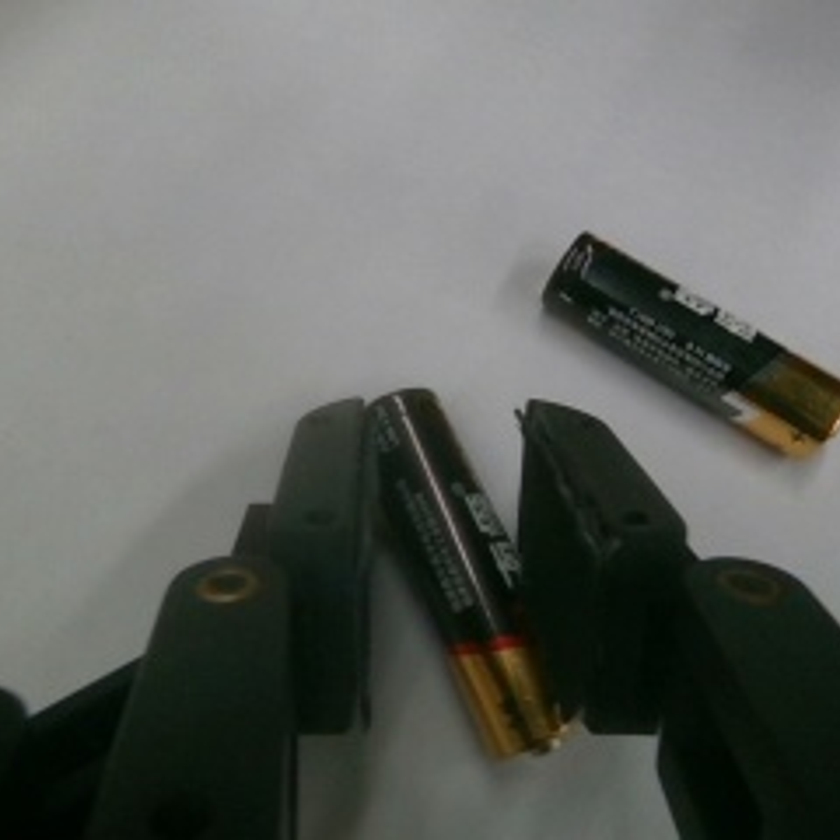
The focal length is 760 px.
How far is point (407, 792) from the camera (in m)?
0.098
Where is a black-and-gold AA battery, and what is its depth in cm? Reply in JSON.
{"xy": [754, 383], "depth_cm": 11.7}
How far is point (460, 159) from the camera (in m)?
0.151
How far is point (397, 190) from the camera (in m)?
0.145
